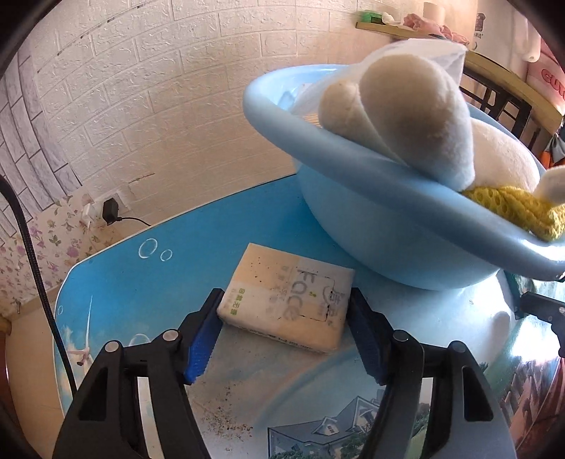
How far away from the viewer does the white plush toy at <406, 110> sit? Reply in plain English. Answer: The white plush toy at <406, 110> lies at roughly 3 centimetres from the camera.
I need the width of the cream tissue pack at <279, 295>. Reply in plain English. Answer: Side to side, the width of the cream tissue pack at <279, 295> is about 6 centimetres.
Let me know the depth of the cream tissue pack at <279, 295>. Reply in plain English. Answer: Relative to the camera, the cream tissue pack at <279, 295> sits at a depth of 10 centimetres.
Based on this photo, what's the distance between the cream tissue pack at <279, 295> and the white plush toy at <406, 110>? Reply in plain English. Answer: Measured in 3D, the distance from the cream tissue pack at <279, 295> to the white plush toy at <406, 110> is 9 centimetres.
